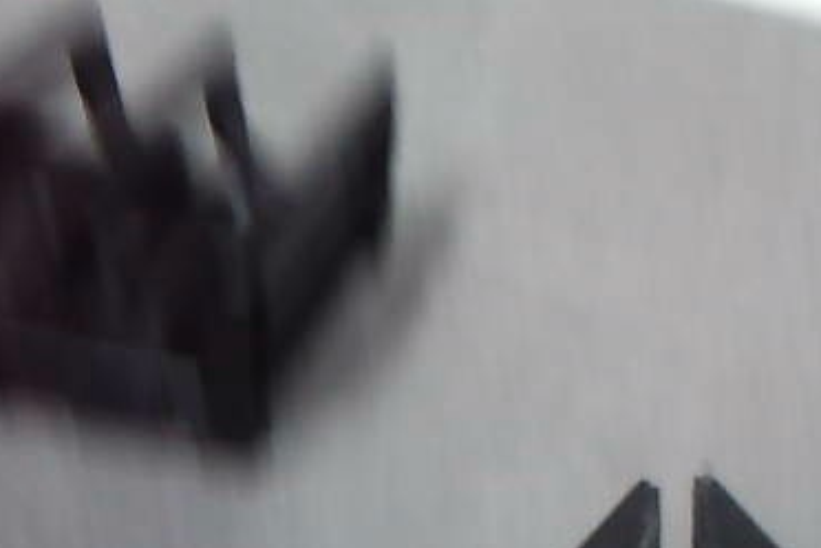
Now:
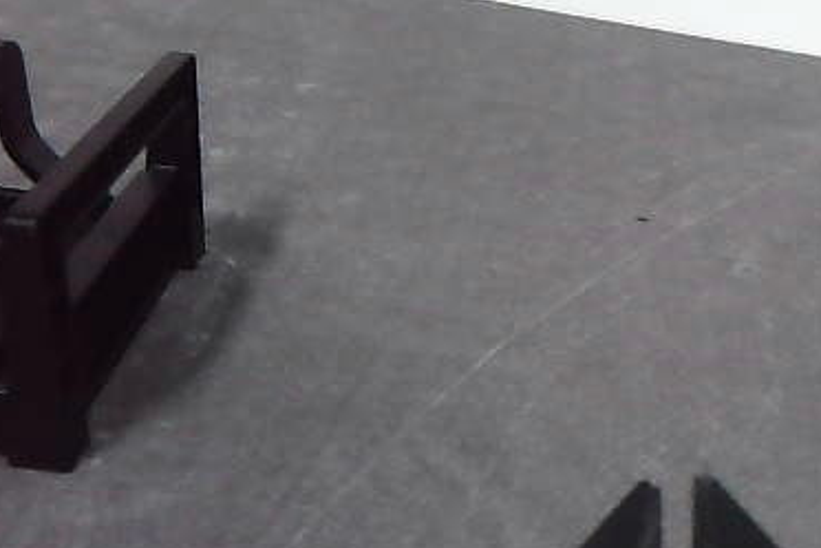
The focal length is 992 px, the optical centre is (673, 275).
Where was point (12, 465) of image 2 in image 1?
[205, 433]
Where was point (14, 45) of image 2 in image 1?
[235, 28]
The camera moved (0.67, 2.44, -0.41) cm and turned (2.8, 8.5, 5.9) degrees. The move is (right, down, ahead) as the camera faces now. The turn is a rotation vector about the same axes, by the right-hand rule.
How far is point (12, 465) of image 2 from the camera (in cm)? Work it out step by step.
Match in image 1: (205, 433)
Lens distortion: small
Corrected for the turn = (205, 433) rotated by (-2.8, -8.5, -5.9) degrees = (28, 559)
Disparity in y = 559 - 465 = 94 px
Pixels from centre = 559 - 275 = 284 px
Depth = (focal length * move down - pixels from centre * move ahead) / disparity = (992 * 2.44 - 284 * (-0.41)) / 94 = (2420.48 - (-116.44)) / 94 = 2536.92 / 94 = 27.0 cm
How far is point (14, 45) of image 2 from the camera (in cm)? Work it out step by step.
Match in image 1: (235, 28)
Lens distortion: small
Corrected for the turn = (235, 28) rotated by (-2.8, -8.5, -5.9) degrees = (28, 118)
Disparity in y = 118 - 45 = 73 px
Pixels from centre = 118 - 275 = -157 px
Depth = (focal length * move down - pixels from centre * move ahead) / disparity = (992 * 2.44 - (-157) * (-0.41)) / 73 = (2420.48 - 64.37) / 73 = 2356.11 / 73 = 32.3 cm
